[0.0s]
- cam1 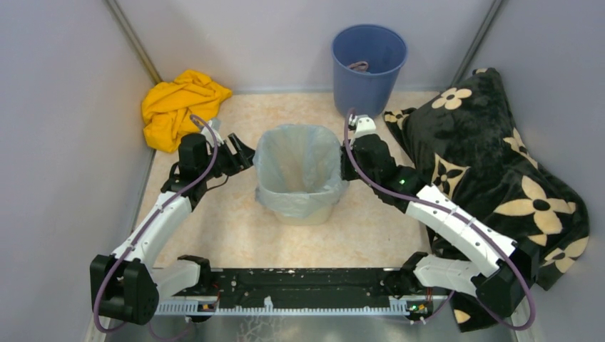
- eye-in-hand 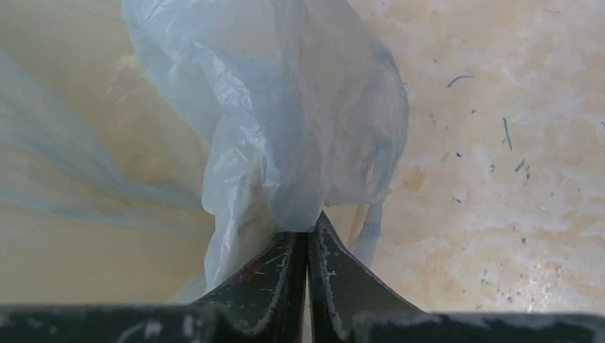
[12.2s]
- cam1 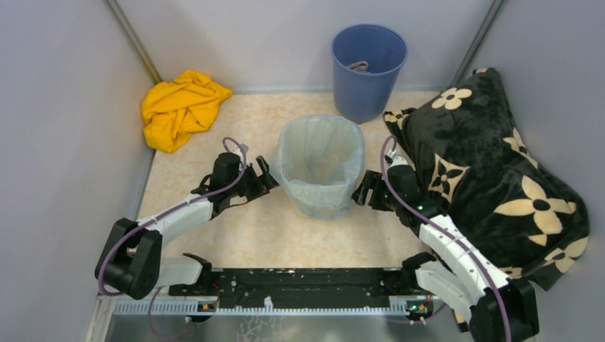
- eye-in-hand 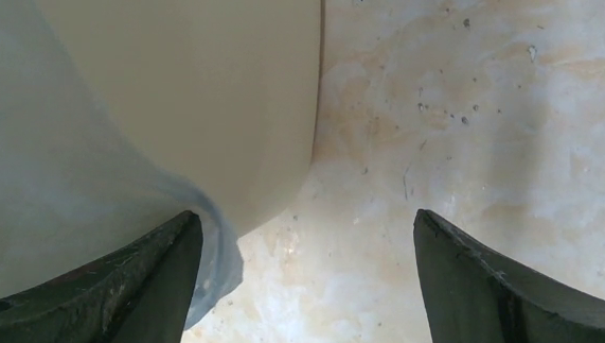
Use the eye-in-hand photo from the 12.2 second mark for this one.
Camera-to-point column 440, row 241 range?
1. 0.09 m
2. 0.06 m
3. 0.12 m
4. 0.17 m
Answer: 3
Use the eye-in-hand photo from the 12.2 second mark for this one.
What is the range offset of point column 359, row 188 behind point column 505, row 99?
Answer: 0.04 m
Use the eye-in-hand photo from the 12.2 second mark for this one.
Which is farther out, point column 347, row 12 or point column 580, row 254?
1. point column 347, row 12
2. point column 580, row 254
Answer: 1
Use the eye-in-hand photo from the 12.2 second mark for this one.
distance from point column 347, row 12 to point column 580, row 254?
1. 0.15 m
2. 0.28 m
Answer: 1
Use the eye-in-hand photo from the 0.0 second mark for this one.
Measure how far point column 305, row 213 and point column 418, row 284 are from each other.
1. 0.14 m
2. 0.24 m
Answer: 2
